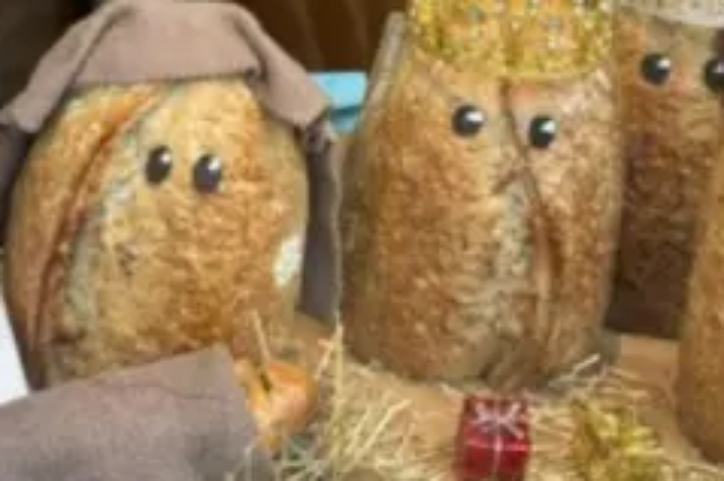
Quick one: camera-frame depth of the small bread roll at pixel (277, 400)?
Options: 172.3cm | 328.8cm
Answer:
172.3cm
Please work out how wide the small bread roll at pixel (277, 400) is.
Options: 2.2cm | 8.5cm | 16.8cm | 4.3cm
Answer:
4.3cm
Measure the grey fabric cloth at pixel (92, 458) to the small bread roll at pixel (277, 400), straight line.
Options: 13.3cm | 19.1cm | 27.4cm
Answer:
13.3cm
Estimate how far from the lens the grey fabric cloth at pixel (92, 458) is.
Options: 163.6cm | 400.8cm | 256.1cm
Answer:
163.6cm
